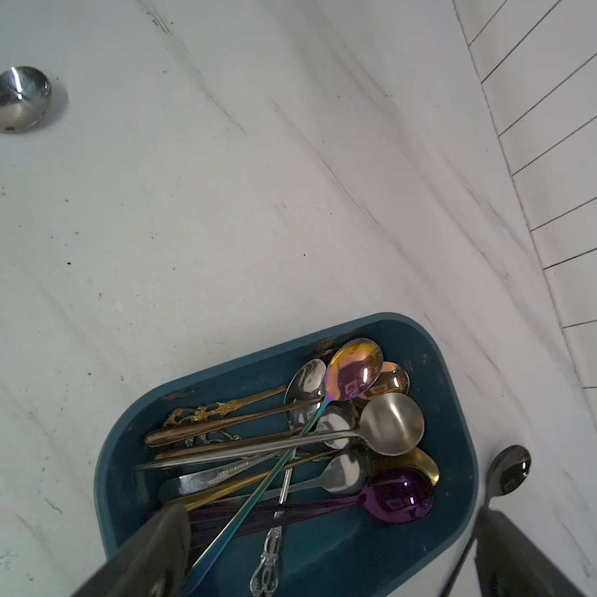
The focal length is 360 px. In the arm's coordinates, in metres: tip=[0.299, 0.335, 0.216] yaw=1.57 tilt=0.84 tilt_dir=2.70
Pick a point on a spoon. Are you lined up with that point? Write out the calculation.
Spoon: pixel (16, 102)
Where the gripper would land if lowered vertically: (218, 469)
Gap right in the image ≈ -0.160 m
Gap up in the image ≈ 0.234 m
Image right, in the arm's axes = (cos(yaw), sin(yaw)) = (cos(1.57), sin(1.57)) = (0.001, 1.000)
Image up, in the arm's axes = (-sin(yaw), cos(yaw)) = (-1.000, 0.001)
Move = gap right × image right + gap up × image up = -0.160 × (0.001, 1.000) + 0.234 × (-1.000, 0.001) = (-0.234, -0.160) m
Target = tip + move = (0.299, 0.335) + (-0.234, -0.160) = (0.065, 0.175) m
Distance to move = √((-0.234)² + (-0.160)²) = 0.283 m
Lined up (within 0.02 m)? 0.283 ≥ 0.02, so no
